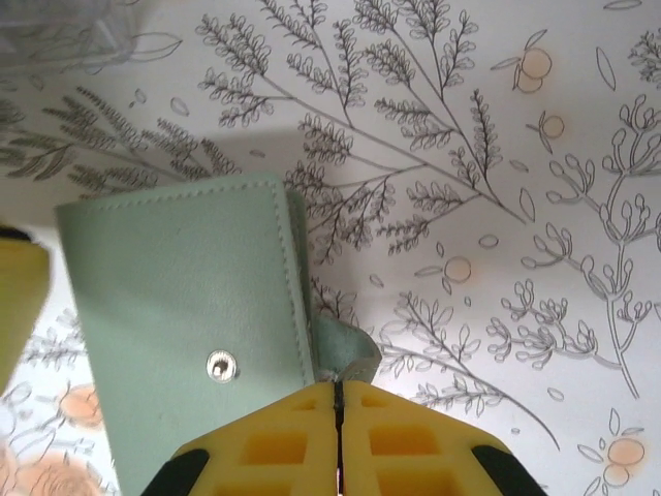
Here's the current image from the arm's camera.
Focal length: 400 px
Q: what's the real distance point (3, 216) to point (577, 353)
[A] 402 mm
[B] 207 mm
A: B
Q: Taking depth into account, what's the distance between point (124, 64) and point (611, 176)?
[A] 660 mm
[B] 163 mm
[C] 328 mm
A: B
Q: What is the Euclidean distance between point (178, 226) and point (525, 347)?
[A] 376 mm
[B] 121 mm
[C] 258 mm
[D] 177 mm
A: B
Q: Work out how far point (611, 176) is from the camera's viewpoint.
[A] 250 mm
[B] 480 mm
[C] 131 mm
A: C
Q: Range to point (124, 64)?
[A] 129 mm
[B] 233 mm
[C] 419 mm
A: A
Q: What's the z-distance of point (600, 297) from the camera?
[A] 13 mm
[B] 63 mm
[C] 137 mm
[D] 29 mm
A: C
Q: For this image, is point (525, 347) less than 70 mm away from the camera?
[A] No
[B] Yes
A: A
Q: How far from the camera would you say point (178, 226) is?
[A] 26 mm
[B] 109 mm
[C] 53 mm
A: B
